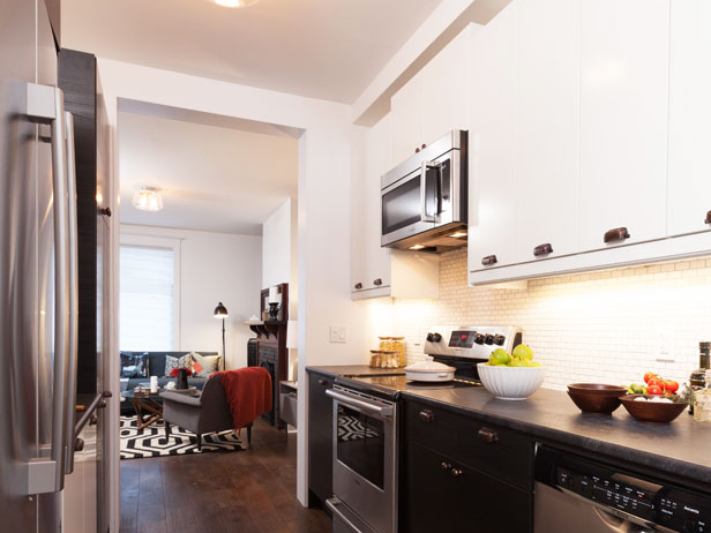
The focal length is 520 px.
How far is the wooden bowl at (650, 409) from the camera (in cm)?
142.0
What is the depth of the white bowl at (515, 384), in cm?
189.9
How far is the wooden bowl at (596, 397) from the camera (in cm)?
159.6
